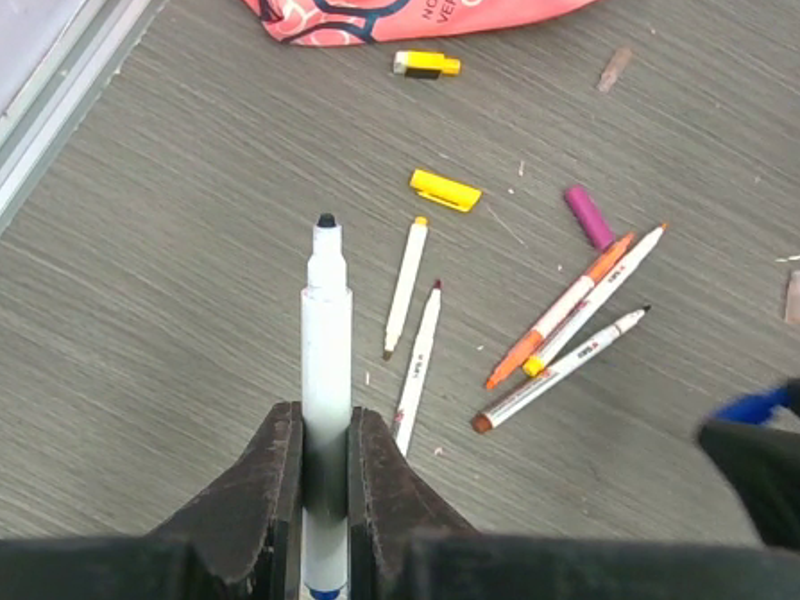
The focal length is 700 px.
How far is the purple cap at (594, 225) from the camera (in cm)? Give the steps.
True span ≈ 4.3 cm
Edges: (571, 187), (607, 246)
Apparent span = √((607 - 571)² + (246 - 187)²) = 69 px
Distance from the camera = focal length · true span / apparent span = 700 · 4.3 / 69 = 43.6 cm
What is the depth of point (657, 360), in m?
0.422
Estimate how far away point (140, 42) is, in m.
0.425
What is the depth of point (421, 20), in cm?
42.6
